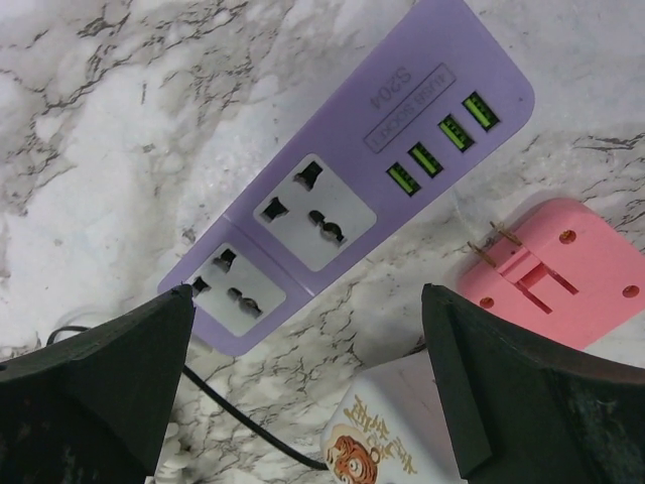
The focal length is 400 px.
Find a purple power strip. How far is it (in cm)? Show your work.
Position in the image: (343, 182)
Edges: (199, 335), (494, 40)
Size in pixels = √((494 − 199)² + (335 − 40)²) = 417 px
Real size ≈ 15.6 cm
Depth = focal length × real size ÷ size in pixels = 400 × 15.6 ÷ 417 = 15.0 cm
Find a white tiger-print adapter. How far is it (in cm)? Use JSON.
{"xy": [393, 429], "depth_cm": 14.8}
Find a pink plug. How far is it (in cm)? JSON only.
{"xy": [549, 272], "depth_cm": 15.6}
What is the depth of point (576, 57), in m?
0.136
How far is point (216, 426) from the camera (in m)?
0.248
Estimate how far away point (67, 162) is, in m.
0.183
